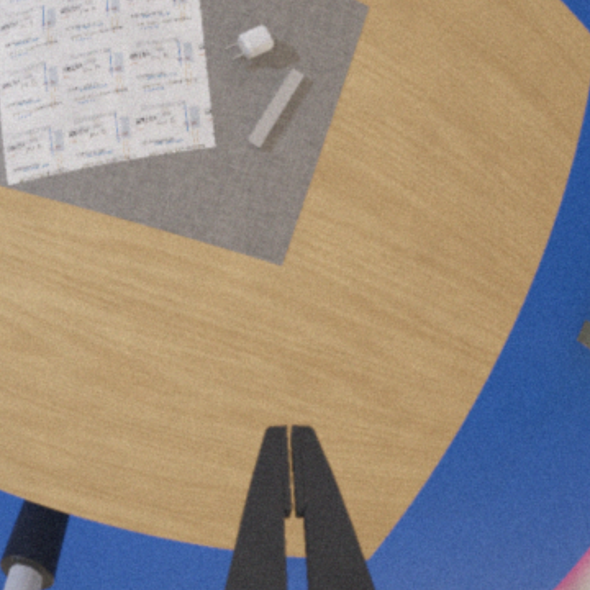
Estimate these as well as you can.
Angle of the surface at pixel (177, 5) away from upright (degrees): 90
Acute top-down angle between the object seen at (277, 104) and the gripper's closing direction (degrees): 60
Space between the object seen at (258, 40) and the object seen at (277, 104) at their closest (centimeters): 2.9
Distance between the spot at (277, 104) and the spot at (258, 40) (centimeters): 6.6
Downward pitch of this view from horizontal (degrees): 68
